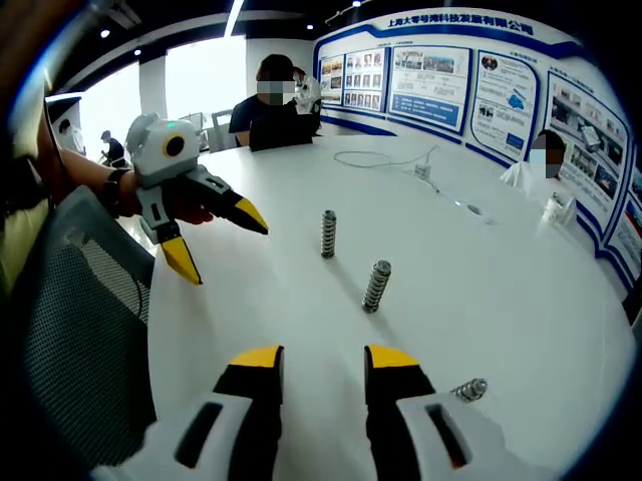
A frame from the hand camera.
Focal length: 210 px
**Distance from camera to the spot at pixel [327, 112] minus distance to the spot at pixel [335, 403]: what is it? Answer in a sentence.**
The spot at pixel [327, 112] is more remote from the camera than the spot at pixel [335, 403] by 355.0 centimeters.

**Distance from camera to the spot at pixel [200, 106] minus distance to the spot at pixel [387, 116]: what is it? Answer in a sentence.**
The spot at pixel [200, 106] is more remote from the camera than the spot at pixel [387, 116] by 49.2 centimeters.

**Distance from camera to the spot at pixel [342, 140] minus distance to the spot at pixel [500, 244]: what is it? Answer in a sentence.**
The spot at pixel [342, 140] is more remote from the camera than the spot at pixel [500, 244] by 47.8 centimeters.

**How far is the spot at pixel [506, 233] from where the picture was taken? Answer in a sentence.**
From the lens, the spot at pixel [506, 233] is about 31.9 centimeters away.

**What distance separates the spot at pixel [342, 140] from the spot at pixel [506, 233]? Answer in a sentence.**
Going straight from the spot at pixel [342, 140] to the spot at pixel [506, 233] covers 67.3 centimeters.

